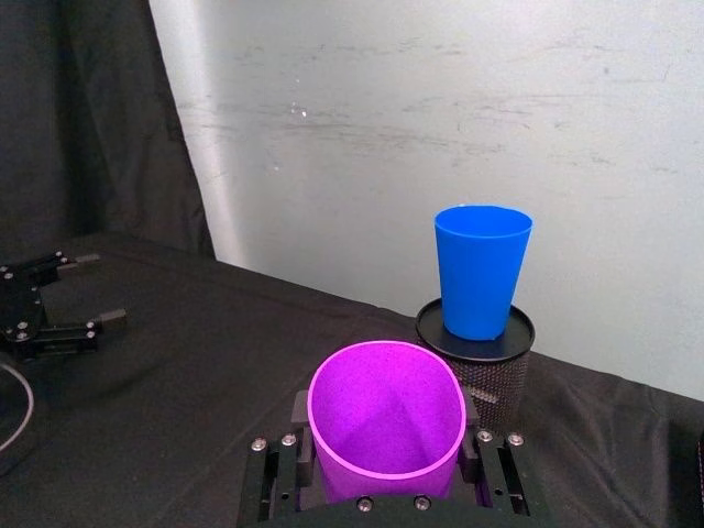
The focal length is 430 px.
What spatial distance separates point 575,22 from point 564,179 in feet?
0.670

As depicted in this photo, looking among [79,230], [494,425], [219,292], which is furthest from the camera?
[79,230]

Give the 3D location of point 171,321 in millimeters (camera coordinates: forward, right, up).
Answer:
(519, -216, -69)

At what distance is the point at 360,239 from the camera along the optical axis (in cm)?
87.3

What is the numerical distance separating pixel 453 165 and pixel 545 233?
0.180 m

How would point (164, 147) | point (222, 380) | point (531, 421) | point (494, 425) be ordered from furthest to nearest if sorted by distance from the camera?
point (164, 147), point (222, 380), point (531, 421), point (494, 425)

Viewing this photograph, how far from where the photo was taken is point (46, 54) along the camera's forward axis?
2.311 ft

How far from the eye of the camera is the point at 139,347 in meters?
0.474

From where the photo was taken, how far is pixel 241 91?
2.888 feet

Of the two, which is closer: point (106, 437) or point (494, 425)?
point (494, 425)

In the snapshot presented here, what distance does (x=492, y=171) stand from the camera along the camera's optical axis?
679mm

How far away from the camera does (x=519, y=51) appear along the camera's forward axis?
23.40 inches

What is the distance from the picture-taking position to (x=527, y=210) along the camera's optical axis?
0.675 m

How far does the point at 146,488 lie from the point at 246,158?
2.458 feet

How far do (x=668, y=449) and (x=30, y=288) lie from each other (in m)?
0.513

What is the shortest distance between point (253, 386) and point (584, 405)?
295mm

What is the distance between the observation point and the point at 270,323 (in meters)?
0.504

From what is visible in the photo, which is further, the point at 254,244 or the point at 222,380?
the point at 254,244

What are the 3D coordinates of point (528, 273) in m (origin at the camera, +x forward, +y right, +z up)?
(0.715, 0.294, -0.014)

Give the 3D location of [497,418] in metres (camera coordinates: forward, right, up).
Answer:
(0.307, 0.104, -0.110)

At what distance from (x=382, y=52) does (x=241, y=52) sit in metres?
0.310

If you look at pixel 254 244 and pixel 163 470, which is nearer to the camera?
pixel 163 470

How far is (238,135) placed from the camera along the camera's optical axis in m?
0.933
